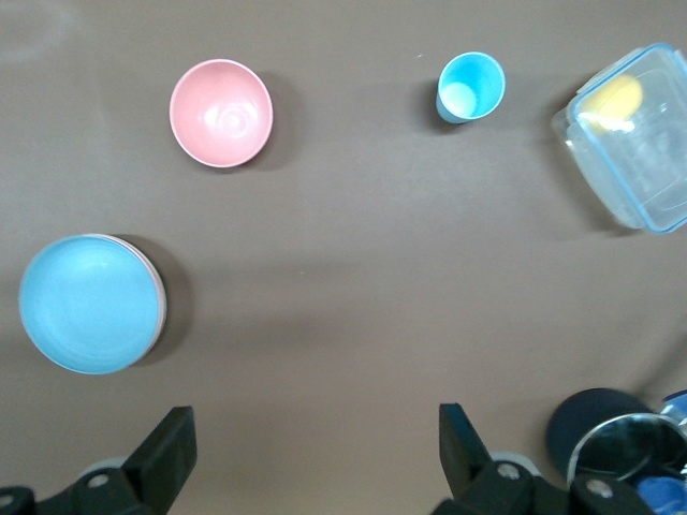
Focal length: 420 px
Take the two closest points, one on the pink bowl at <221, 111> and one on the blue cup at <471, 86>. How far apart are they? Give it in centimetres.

21.9

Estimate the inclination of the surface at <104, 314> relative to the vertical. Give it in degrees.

87

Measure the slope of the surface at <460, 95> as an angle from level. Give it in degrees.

2

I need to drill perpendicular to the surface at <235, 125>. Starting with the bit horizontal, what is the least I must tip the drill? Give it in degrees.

89

